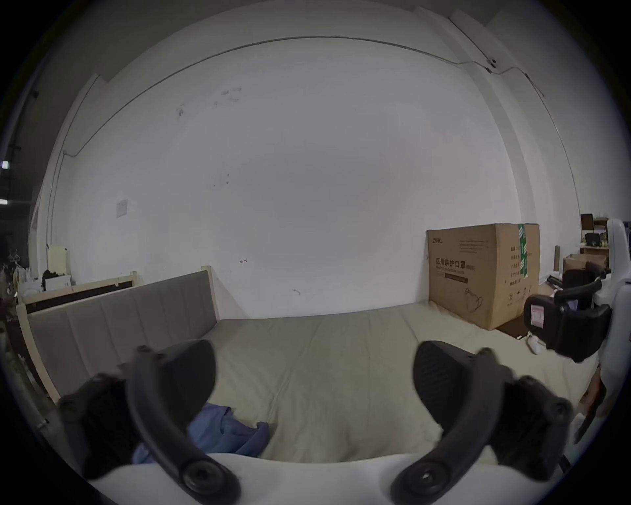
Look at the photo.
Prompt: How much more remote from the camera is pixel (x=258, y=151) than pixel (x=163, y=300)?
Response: 473 mm

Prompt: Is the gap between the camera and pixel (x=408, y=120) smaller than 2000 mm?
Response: yes

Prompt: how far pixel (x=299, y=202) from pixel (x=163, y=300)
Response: 941 mm

